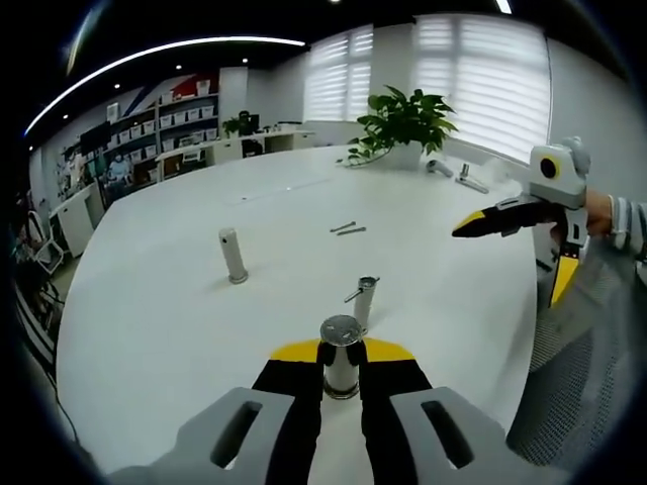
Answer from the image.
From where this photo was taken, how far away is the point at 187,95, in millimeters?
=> 2809 millimeters.
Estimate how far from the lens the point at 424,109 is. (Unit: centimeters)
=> 69.5 centimeters.
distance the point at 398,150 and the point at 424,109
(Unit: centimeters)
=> 22.3 centimeters.
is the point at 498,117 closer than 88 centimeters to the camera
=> No.
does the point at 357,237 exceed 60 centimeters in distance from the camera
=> No.
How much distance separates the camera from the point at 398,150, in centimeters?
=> 75.8 centimeters.
